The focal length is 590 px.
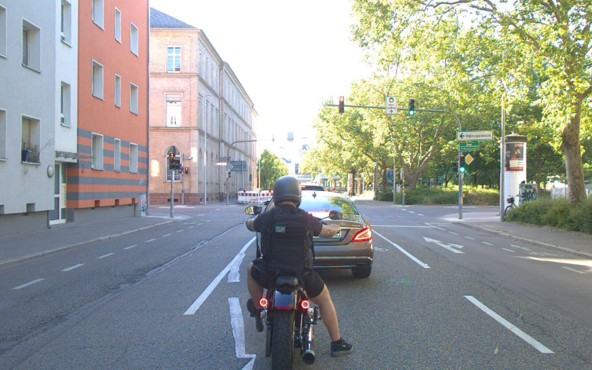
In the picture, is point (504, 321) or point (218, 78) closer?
point (504, 321)

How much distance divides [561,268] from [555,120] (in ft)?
38.2

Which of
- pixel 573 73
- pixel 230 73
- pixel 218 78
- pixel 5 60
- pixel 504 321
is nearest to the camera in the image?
pixel 504 321

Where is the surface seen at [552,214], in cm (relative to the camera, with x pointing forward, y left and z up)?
(2107, -926, -102)

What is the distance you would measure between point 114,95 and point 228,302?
66.3 ft

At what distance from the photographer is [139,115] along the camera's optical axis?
2988 centimetres

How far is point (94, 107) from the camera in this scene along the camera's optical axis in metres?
23.6

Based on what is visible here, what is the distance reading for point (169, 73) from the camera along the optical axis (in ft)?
160

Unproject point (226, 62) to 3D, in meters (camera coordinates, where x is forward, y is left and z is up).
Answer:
(60.46, 7.07, 11.81)

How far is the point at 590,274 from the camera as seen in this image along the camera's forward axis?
10.9m

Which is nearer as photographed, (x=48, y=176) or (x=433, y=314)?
(x=433, y=314)

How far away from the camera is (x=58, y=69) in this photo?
20.5m

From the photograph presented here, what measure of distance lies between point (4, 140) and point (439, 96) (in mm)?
44643

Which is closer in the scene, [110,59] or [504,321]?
[504,321]

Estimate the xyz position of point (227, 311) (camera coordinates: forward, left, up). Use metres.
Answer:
(7.44, 0.86, -1.50)

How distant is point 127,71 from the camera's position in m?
27.9

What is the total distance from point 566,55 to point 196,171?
35.1 m

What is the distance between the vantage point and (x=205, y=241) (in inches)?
685

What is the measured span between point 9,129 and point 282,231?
14.7 m

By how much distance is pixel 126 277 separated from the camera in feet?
34.6

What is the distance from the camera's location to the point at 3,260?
12582 mm

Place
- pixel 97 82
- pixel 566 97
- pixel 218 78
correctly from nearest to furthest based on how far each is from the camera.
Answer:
1. pixel 566 97
2. pixel 97 82
3. pixel 218 78

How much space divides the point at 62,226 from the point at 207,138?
3313 centimetres
